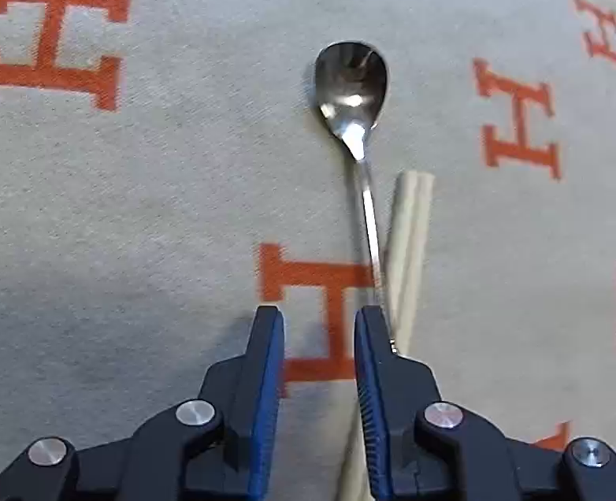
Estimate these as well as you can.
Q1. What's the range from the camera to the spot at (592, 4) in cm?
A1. 21.8

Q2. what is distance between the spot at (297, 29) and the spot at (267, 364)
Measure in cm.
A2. 10.8

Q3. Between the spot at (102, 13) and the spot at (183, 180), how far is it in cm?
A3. 5.8

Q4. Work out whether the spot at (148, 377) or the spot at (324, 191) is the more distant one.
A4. spot at (324, 191)

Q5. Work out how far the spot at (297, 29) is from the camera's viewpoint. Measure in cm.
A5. 14.7

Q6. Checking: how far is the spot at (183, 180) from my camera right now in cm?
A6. 13.1

